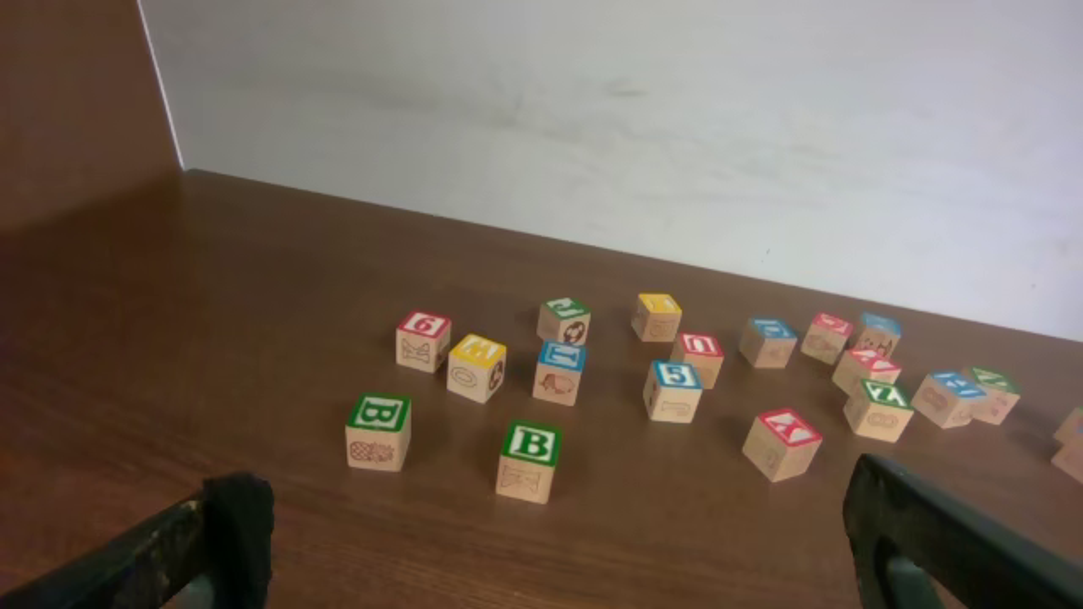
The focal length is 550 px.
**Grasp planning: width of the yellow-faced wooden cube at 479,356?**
approximately 4 centimeters

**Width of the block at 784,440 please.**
approximately 4 centimeters

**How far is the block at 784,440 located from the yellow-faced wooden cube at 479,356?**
approximately 20 centimeters

